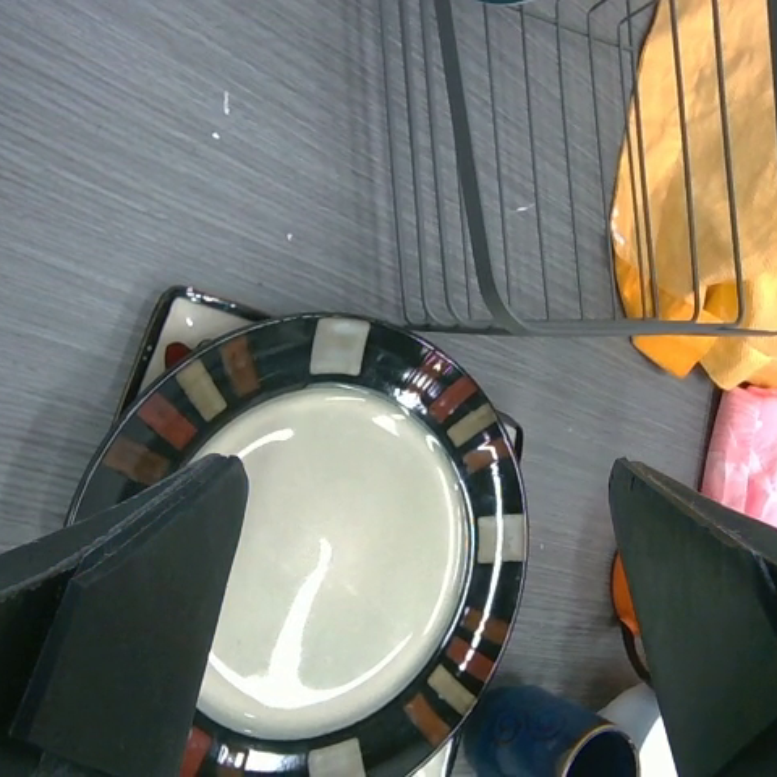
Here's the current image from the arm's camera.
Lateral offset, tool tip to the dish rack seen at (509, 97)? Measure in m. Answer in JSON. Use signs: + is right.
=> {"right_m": 0.050}
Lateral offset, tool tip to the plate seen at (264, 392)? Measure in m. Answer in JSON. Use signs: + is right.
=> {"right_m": -0.073}
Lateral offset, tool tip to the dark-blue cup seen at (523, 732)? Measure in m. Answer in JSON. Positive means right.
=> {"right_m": 0.048}
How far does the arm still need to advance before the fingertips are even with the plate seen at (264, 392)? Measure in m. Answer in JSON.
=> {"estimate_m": 0.096}
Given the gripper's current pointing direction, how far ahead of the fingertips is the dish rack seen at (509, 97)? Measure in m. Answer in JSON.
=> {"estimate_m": 0.318}
